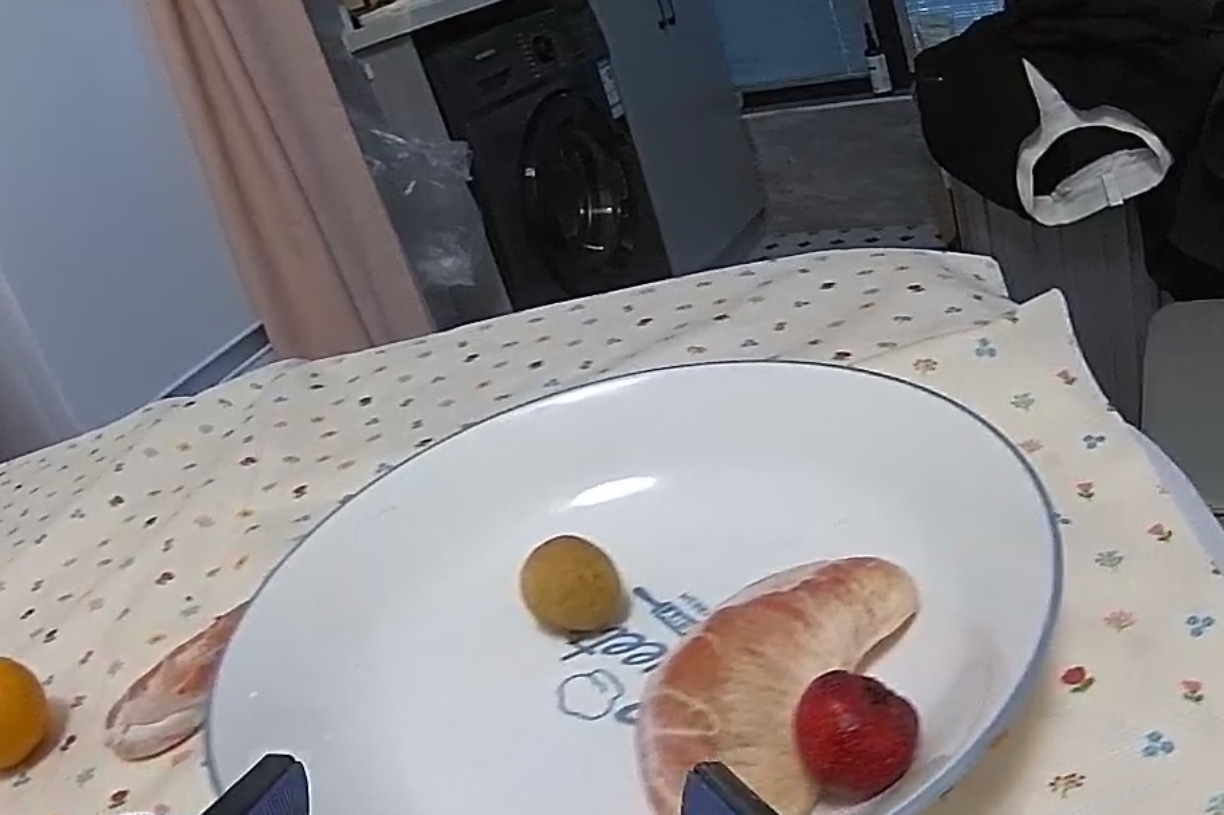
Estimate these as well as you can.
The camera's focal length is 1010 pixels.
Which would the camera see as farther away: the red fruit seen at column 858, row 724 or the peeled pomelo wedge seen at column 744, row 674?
The peeled pomelo wedge
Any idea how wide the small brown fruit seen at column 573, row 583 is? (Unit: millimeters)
27 millimeters
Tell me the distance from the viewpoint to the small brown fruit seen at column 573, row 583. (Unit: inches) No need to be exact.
10 inches
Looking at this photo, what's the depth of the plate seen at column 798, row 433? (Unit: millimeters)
281 millimeters
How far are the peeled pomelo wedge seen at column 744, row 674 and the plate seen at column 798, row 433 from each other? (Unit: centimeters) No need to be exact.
10 centimeters
